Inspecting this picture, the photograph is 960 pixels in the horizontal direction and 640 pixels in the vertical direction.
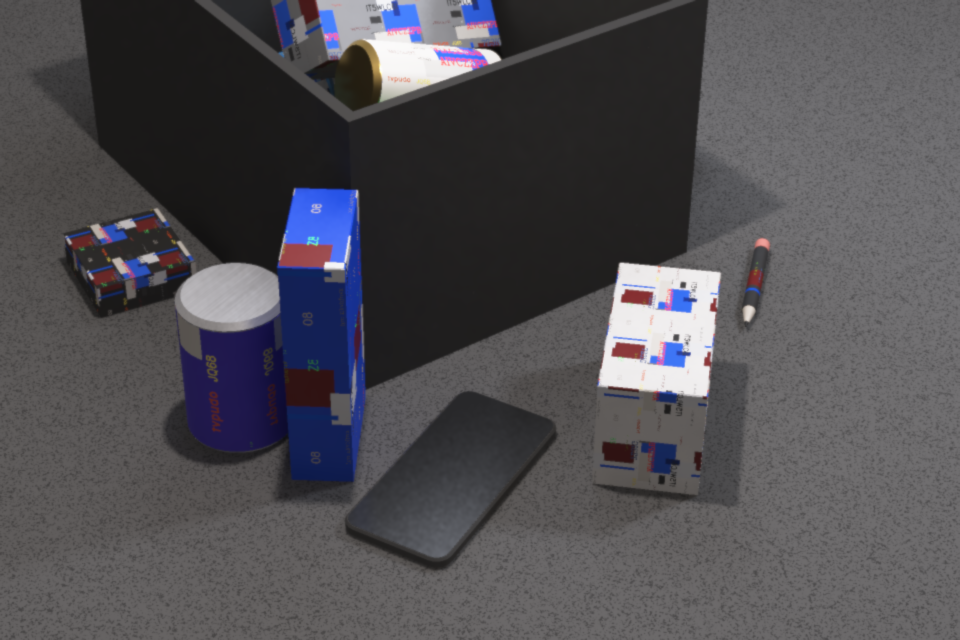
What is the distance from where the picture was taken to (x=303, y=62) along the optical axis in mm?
1494

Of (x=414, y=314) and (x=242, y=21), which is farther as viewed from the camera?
(x=242, y=21)

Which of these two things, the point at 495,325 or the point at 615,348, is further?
the point at 495,325

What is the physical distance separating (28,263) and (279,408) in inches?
11.76

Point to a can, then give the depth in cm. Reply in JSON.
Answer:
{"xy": [232, 357], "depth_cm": 125.7}

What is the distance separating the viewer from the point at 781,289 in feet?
4.811

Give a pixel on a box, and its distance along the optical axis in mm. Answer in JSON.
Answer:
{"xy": [655, 379], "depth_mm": 1244}

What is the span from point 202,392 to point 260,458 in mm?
63

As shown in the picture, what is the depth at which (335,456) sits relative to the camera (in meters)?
1.276

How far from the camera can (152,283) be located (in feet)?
4.710

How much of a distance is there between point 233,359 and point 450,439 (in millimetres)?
159

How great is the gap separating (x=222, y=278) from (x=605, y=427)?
0.270m

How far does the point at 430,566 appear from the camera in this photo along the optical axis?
1224 millimetres

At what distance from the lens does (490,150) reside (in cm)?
132.1

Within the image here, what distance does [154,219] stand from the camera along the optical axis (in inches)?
58.52

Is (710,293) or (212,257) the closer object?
(710,293)

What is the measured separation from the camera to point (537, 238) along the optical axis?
4.573 feet

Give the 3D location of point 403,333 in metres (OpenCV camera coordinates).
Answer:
(-0.053, 0.009, 1.360)

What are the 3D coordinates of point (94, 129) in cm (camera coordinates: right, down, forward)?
(-32.5, -16.1, 164.4)
